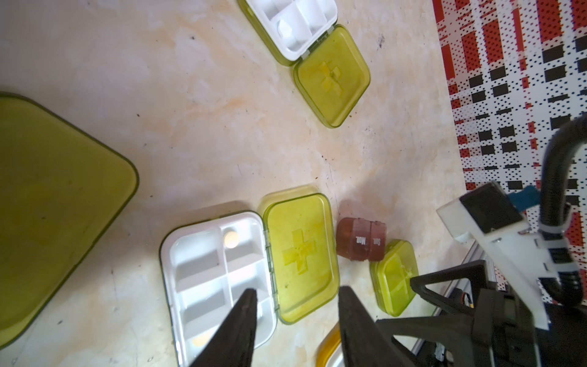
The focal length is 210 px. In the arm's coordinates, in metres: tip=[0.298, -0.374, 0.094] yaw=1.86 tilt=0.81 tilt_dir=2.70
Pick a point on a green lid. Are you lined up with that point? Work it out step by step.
Green lid: pixel (298, 219)
Where the gripper would land if lowered straight down: (245, 265)
Offset right in the image ≈ 0.057 m
Offset up in the image ≈ 0.027 m
Image right, in the arm's axes = (cos(yaw), sin(yaw)) = (cos(1.86), sin(1.86)) = (-0.285, 0.958)
Image up, in the arm's axes = (-sin(yaw), cos(yaw)) = (-0.958, -0.285)
Move = offset right × image right + offset up × image up = 0.057 × (-0.285, 0.958) + 0.027 × (-0.958, -0.285) = (-0.042, 0.047) m
New position = tip + move = (0.298, -0.374) + (-0.042, 0.047) = (0.256, -0.327) m
Distance to move = √((-0.042)² + 0.047²) = 0.063 m
Lined up (within 0.02 m)? 0.063 ≥ 0.02, so no
